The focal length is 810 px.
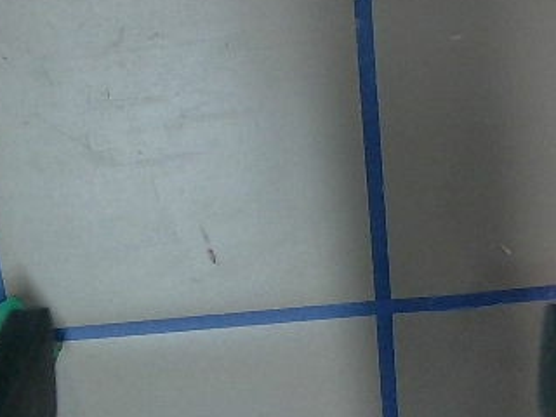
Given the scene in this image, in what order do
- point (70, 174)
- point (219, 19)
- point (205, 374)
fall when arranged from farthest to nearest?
point (205, 374), point (70, 174), point (219, 19)

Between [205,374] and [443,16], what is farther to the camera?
[205,374]

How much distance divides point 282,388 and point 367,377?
5.5cm

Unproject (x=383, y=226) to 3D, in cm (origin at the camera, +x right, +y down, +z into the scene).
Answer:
(6.3, 1.1, 49.8)

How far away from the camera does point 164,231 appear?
498 mm

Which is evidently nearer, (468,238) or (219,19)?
(219,19)

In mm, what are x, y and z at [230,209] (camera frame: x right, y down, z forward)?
(-29, 0, 493)

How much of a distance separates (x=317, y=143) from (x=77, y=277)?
0.172m

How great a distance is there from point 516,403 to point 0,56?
38.7 cm

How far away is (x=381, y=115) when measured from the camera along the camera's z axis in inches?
18.58

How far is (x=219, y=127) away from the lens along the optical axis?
47.4 centimetres

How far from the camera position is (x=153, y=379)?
53.6 centimetres

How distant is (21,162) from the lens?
0.480 meters

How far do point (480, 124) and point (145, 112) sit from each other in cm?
19.5

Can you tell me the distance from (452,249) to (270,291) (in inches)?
4.50

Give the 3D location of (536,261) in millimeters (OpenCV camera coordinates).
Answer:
(156, 31, 507)

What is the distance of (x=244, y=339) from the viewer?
52.6 centimetres

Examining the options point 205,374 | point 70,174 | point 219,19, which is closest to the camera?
point 219,19

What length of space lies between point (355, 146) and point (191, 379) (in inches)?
7.35

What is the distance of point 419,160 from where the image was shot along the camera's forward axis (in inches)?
18.99

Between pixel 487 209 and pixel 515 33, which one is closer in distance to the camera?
pixel 515 33

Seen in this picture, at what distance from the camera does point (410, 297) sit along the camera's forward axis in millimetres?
515

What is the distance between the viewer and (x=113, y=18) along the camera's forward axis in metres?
0.449
